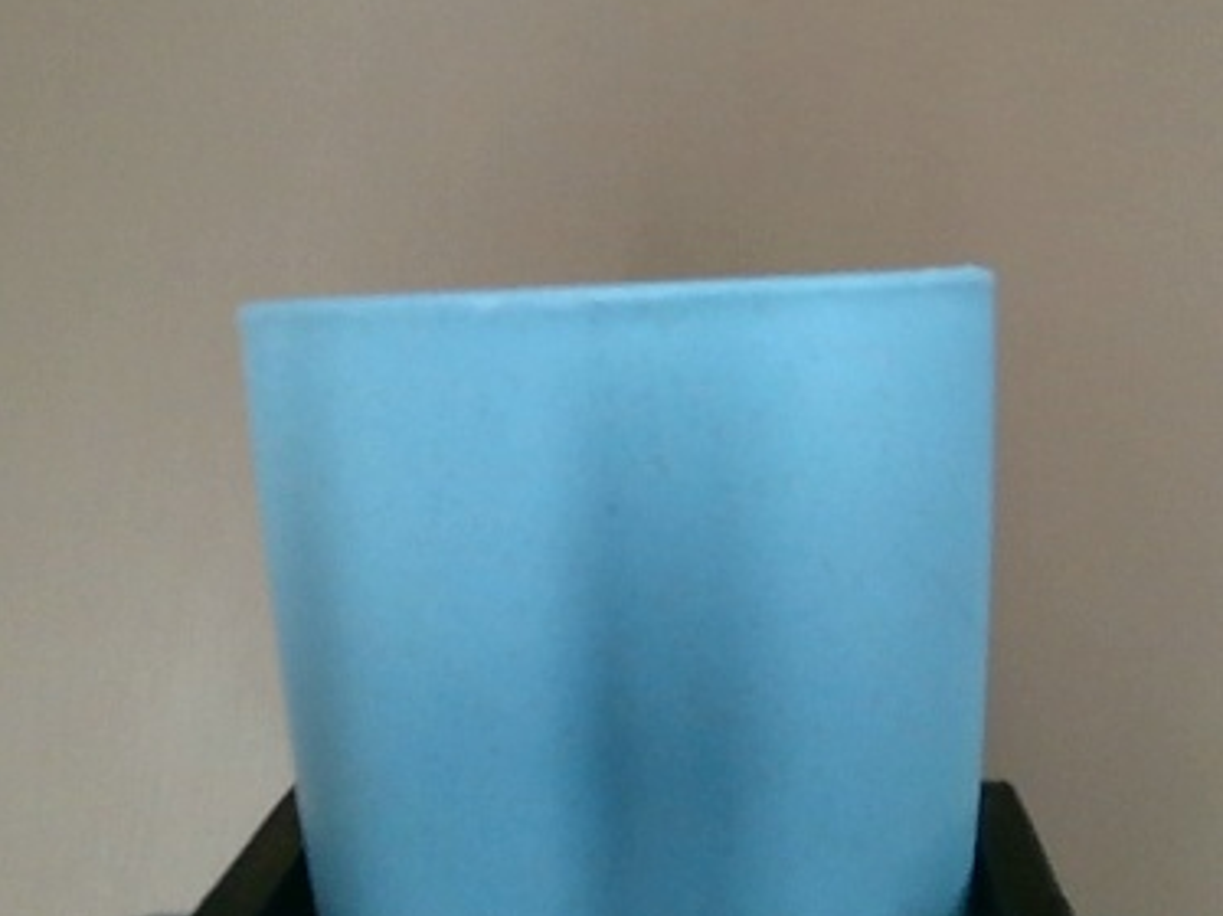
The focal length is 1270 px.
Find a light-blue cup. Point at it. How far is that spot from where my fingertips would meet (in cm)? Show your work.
Where the fingertips would meet: at (656, 827), depth ≈ 16.4 cm
Light-blue cup: at (629, 554), depth ≈ 10.4 cm
Ahead = object depth - fingertip depth = 10.4 - 16.4 = -6.0 cm
Right of the fingertips ≈ 0.2 cm
Down from the fingertips ≈ -4.5 cm
Total distance = sqrt(ahead^2 + right^2 + down^2) = sqrt((-6.0)^2 + 0.2^2 + (-4.5)^2) = 7.5 cm
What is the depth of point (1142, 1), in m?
0.55
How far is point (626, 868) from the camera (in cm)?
10.9
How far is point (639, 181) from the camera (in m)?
0.48
